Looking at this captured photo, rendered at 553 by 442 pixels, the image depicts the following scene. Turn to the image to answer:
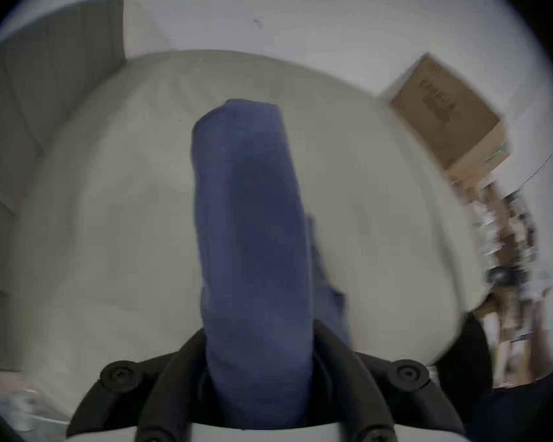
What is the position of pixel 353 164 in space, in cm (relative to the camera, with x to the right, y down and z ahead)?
(15.2, -11.2, 33.8)

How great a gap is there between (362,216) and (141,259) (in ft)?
1.064

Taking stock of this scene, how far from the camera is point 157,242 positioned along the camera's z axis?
0.198 meters

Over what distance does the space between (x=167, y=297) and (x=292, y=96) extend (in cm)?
52.6

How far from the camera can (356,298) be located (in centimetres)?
21.8

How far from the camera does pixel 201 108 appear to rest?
0.332m

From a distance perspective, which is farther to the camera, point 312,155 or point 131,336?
point 312,155

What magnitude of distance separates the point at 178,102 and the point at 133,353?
48.1cm

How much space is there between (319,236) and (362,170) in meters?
0.190

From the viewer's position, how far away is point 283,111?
376 mm

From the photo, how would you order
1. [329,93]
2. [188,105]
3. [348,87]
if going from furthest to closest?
1. [348,87]
2. [329,93]
3. [188,105]

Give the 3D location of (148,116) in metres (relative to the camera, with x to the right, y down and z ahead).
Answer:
(-0.273, -0.232, 0.296)

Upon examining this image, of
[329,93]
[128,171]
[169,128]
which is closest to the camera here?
[128,171]

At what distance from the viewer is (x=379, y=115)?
0.529 metres

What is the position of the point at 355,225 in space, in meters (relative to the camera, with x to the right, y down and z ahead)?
(0.120, 0.007, 0.269)

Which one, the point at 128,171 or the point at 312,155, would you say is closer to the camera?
the point at 128,171

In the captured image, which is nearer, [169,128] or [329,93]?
[169,128]

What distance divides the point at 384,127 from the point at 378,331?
571mm

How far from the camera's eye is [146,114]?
29.9 cm

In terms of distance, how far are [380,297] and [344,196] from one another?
0.550ft

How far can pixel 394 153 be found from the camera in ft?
1.366

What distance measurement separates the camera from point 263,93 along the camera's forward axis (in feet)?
1.338

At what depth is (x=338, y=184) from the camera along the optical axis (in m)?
0.300
